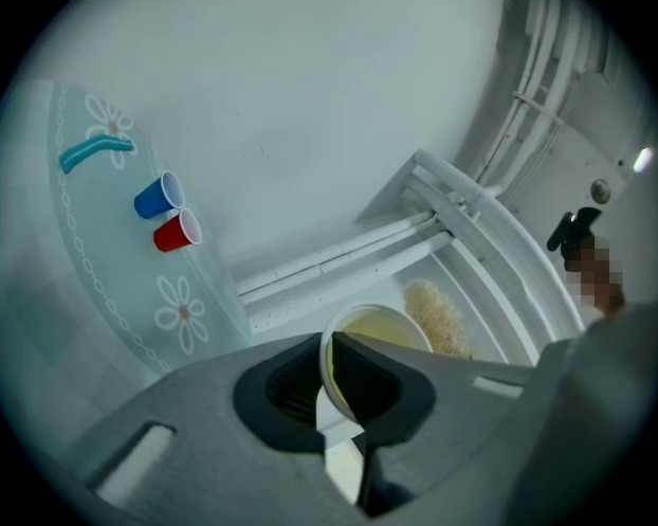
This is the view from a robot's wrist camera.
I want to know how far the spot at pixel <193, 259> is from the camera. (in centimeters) Approximately 34 centimeters
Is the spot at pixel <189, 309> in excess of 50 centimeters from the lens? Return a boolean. False
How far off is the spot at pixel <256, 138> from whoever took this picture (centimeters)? Approximately 47 centimeters
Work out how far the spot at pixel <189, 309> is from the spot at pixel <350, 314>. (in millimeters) Approximately 347 millimeters
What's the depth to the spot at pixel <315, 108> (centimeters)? Approximately 47 centimeters
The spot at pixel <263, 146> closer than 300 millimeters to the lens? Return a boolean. False
